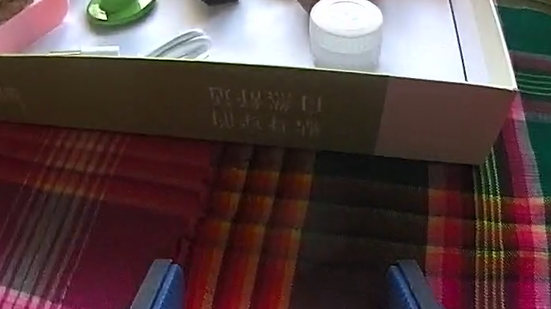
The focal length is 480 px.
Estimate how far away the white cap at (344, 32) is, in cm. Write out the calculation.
Real size ~ 2.6 cm
Endpoints: (309, 31), (382, 34)
Size in the image = sqrt((382 - 309)**2 + (34 - 31)**2) = 73 px
Distance from the camera = focal length * real size / size in the image = 480 * 2.6 / 73 = 17.1 cm
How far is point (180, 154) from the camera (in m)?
0.155
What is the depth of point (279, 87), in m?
0.132
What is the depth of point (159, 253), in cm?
13.4
